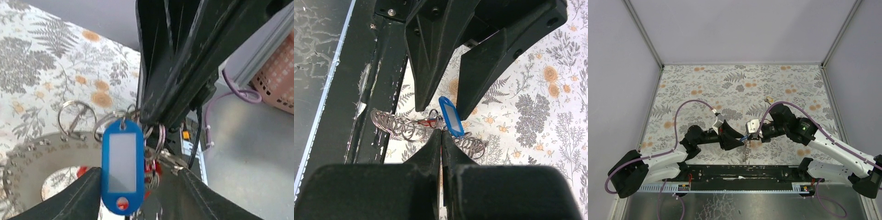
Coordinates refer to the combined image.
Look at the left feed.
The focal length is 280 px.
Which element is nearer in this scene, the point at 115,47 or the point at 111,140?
the point at 111,140

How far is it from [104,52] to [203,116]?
0.833 ft

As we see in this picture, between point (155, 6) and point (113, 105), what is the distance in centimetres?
34.1

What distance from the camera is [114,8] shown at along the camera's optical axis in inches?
27.29

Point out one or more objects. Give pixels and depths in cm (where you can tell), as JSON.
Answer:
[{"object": "blue-tagged key", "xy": [122, 165], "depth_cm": 14.0}, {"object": "red key", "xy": [157, 168]}, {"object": "grey keyring", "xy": [32, 168]}]

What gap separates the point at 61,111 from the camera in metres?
0.42

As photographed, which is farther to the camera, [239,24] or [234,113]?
[234,113]

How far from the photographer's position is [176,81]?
0.450 feet

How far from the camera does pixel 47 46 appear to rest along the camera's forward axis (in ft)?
1.78

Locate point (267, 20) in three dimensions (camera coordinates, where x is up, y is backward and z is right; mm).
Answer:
(41, -132, 55)

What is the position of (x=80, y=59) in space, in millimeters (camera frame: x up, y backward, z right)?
(97, -556, -131)

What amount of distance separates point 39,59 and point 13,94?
112 mm

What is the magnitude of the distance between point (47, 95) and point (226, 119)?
388 millimetres

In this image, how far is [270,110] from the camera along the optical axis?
30.76 inches

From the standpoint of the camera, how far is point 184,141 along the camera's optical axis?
1.667 ft

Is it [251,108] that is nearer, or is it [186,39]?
[186,39]

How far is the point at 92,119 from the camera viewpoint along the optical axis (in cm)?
44.7

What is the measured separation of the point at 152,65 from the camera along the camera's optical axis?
6.14 inches
